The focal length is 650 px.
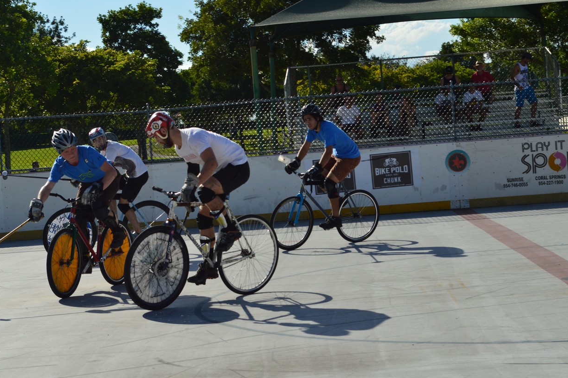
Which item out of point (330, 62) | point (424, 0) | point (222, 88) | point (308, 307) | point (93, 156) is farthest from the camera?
point (222, 88)

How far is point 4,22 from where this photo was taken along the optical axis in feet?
113

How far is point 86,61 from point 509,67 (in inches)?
1690

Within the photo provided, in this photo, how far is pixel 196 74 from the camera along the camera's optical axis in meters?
40.9

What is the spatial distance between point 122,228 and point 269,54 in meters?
12.4

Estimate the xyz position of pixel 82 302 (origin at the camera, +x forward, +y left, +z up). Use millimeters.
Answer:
(6891, 2124, -1202)

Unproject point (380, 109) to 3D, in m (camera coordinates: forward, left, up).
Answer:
(13.34, -1.97, 1.63)

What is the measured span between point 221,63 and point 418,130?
879 inches

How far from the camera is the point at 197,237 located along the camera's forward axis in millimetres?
10813

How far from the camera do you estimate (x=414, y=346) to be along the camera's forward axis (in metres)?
4.68

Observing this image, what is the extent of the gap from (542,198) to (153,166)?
7.62 meters

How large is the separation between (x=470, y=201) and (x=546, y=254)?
5104 millimetres

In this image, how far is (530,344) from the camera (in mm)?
4567

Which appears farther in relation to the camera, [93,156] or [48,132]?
[48,132]

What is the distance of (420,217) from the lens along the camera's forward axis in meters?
11.9

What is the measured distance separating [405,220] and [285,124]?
3.04 metres

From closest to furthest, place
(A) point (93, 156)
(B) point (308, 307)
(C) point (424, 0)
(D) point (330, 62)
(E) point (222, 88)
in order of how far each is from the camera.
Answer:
(B) point (308, 307) < (A) point (93, 156) < (C) point (424, 0) < (D) point (330, 62) < (E) point (222, 88)

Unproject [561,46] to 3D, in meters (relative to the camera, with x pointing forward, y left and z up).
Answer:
(31.73, -13.51, 6.91)

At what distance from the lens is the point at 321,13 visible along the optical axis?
1672 centimetres

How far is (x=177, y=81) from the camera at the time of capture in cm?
6975

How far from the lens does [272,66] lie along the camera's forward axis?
18.6 meters

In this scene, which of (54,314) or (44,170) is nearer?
(54,314)
